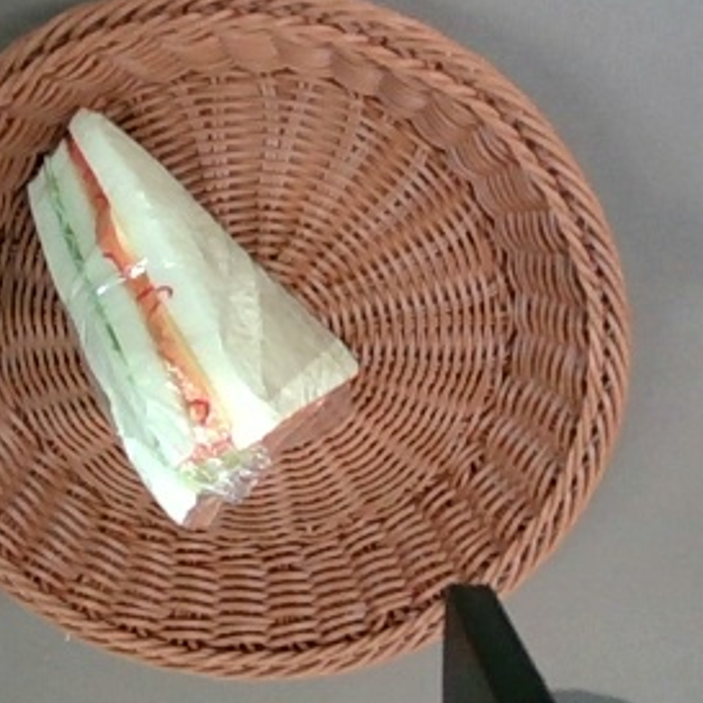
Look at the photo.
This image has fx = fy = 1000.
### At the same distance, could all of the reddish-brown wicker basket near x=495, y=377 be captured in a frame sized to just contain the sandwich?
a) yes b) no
b) no

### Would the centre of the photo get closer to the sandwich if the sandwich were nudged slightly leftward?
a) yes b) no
b) no

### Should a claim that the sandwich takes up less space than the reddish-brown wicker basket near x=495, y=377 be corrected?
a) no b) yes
a) no

